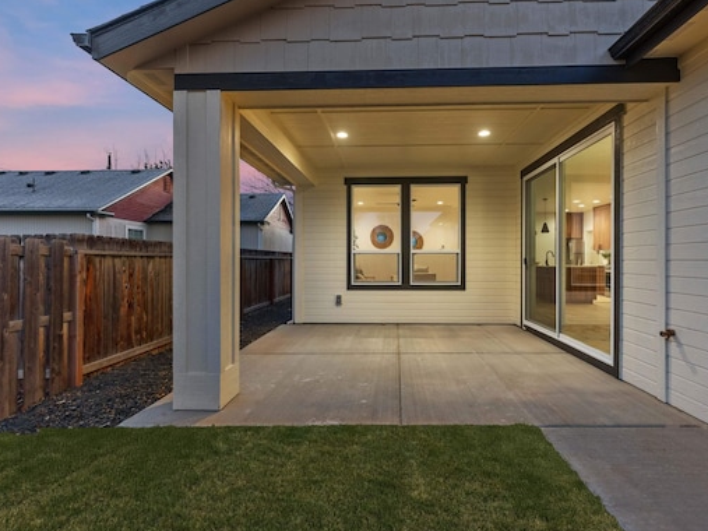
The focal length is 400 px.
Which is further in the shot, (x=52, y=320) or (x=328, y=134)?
(x=328, y=134)

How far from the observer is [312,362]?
4.86 metres

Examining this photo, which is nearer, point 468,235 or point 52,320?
point 52,320

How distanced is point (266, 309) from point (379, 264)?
380 centimetres

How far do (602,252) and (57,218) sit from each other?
673 inches

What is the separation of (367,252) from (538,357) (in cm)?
374

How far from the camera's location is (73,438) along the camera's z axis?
288cm

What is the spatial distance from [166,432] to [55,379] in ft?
5.40

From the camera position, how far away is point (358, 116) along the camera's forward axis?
4.67m

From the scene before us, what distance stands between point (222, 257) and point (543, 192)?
5058 mm

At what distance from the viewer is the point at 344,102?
12.1 ft

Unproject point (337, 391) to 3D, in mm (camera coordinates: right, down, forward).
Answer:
(-141, 1183, 3770)

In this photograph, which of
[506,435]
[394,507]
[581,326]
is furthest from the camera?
[581,326]

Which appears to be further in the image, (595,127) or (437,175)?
(437,175)

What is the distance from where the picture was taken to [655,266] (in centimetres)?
340

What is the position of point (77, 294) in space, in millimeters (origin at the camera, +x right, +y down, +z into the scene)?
(-2670, 273, 4078)

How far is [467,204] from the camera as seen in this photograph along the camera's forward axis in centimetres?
734

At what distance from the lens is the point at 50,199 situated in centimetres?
1549

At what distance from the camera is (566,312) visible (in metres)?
5.44

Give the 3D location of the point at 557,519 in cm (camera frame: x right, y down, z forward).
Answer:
(95, 117, 179)

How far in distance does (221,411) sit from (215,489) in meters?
1.28

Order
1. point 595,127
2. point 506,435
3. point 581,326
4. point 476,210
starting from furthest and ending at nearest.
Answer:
point 476,210 → point 581,326 → point 595,127 → point 506,435

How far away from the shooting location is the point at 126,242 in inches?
195
